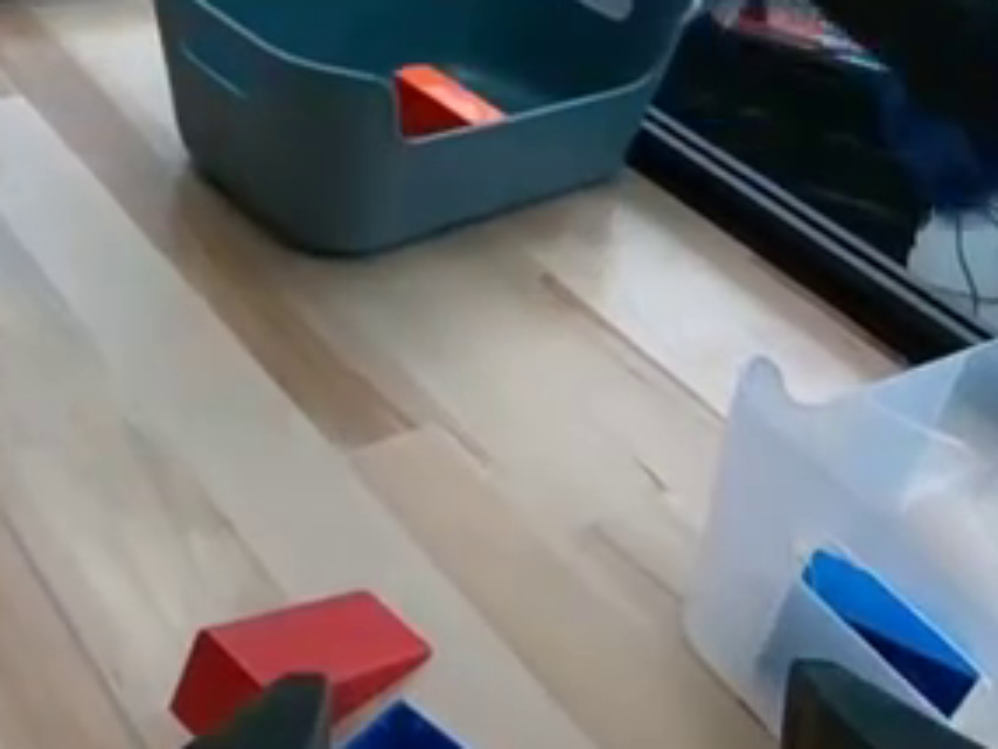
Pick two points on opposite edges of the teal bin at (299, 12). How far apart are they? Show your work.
Physical size ≈ 21.1 cm
Edges: (175, 104), (681, 34)
Size in pixels = √((681 − 175)² + (104 − 34)²) = 511 px
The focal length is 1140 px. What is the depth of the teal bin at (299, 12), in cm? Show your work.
Depth = focal length × physical size ÷ size in pixels = 1140 × 21.1 ÷ 511 = 47.1 cm
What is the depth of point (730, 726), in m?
0.299
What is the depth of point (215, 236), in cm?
43.8
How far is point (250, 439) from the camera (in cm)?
35.7
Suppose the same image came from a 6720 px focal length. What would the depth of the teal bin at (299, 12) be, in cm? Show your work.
Depth = focal length × physical size ÷ size in pixels = 6720 × 21.1 ÷ 511 = 277.5 cm
